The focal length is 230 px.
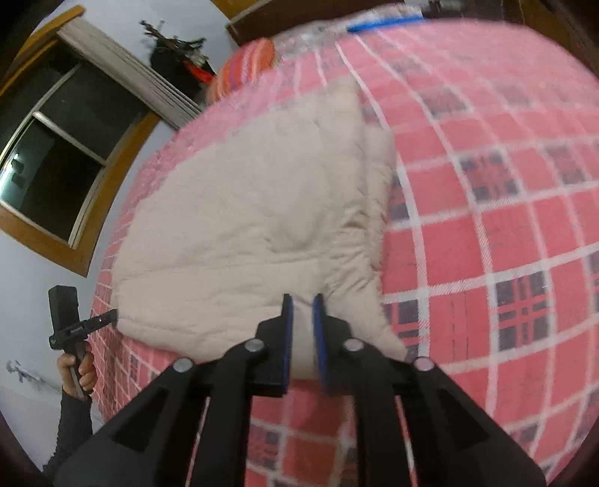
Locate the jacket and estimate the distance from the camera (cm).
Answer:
[243, 232], 16.7 cm

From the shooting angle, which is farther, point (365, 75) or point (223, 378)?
point (365, 75)

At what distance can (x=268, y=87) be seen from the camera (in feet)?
1.200

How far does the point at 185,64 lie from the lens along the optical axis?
144.1 cm

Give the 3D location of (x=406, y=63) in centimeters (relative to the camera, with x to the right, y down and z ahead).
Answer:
(13.4, -23.3, 19.9)

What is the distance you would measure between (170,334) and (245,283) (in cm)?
9.4

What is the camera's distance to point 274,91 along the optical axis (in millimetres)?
339

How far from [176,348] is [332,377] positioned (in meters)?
0.159

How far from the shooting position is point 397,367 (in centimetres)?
6.9

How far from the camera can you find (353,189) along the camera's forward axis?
0.427 ft

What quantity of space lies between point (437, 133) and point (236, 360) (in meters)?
0.194

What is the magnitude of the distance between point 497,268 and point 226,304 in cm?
17.0

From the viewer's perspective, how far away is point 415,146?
0.475ft

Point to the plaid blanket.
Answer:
(505, 224)

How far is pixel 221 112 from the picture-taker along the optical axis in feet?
1.468

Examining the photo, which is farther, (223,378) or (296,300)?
(296,300)

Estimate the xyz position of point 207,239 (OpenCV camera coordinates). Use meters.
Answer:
(-0.079, -0.006, 0.185)

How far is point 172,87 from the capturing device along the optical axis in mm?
1422

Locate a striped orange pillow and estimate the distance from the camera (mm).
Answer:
[246, 63], 955 mm

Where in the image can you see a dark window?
[56, 168]

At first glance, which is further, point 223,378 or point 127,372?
point 127,372
